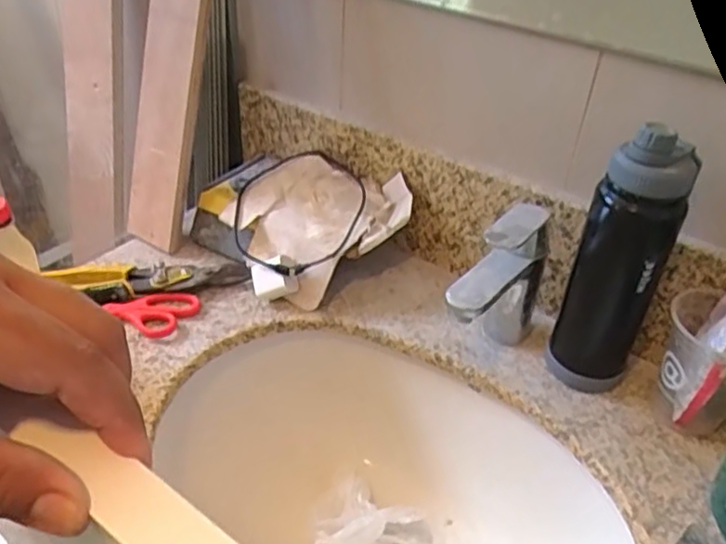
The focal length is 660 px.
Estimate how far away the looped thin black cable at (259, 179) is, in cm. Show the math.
Opposite edges: (235, 208), (364, 208)
Real span ≈ 15.4 cm
Span in the image = 364 - 235 = 129 px
Distance = focal length × real span / span in the image = 660 × 15.4 / 129 = 78.8 cm
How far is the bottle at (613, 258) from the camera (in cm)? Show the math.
Opposite edges: (669, 127), (567, 386)
Real span ≈ 26.4 cm
Span in the image = √((669 - 567)² + (386 - 127)²) = 278 px
Distance = focal length × real span / span in the image = 660 × 26.4 / 278 = 62.7 cm
